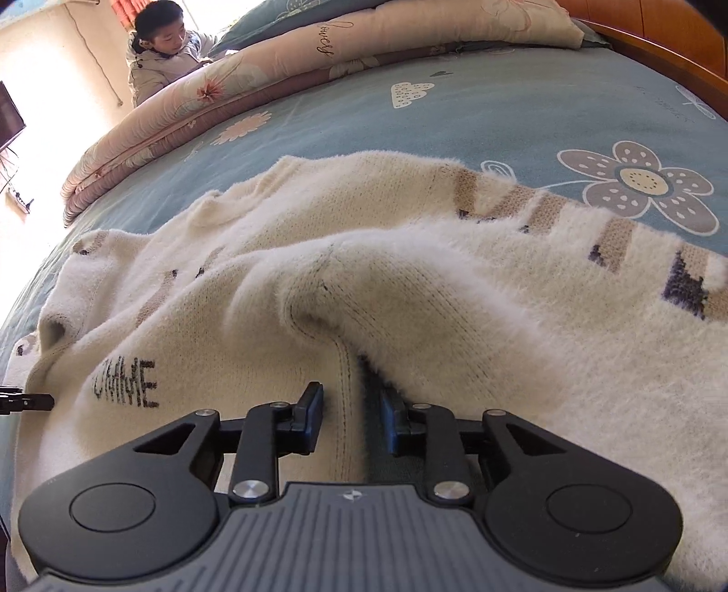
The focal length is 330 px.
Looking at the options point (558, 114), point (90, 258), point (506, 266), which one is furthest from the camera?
point (90, 258)

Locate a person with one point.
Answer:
(159,51)

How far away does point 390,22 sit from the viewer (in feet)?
1.681

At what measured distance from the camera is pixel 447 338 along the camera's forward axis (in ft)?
0.429

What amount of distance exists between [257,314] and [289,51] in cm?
72.8

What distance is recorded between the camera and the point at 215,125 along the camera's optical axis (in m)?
0.774

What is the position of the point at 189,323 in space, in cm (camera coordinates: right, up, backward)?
(-9.9, -0.6, -19.1)

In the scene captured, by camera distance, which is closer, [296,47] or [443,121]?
[443,121]

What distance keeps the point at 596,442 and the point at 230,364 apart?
19.1 centimetres

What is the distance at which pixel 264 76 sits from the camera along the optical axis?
63.9cm

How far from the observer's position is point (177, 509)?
47 mm

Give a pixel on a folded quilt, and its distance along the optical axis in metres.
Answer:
[219, 114], 0.741 metres

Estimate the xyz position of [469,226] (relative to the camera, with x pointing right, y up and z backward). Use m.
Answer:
(0.068, 0.051, -0.184)

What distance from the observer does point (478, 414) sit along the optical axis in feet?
0.392

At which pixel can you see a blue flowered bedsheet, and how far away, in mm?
(500,114), 309 mm

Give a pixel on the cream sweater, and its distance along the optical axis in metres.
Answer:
(319, 290), 0.146 metres

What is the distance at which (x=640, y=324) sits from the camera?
11.2 cm

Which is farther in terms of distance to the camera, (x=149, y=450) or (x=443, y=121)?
(x=443, y=121)

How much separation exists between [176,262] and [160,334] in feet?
0.526

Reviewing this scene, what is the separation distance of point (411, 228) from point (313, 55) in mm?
656

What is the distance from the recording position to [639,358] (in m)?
0.107
